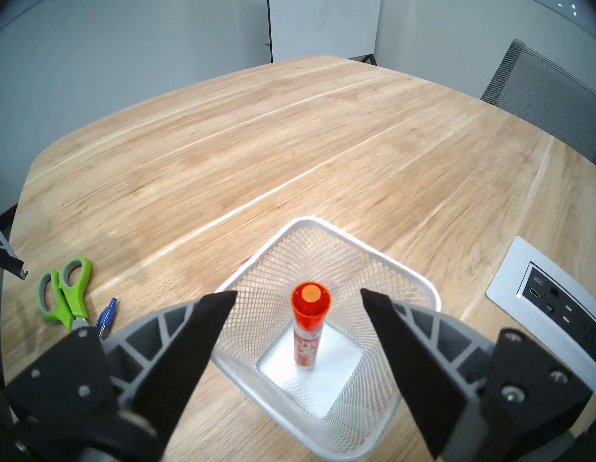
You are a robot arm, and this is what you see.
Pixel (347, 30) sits 191.1 cm from the camera.
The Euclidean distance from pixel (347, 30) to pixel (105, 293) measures 251.6 cm.
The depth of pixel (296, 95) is 55.2 cm.
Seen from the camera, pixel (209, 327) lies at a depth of 9.7 cm.
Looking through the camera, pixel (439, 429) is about 6.3 cm away.
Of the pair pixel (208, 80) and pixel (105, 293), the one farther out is pixel (208, 80).
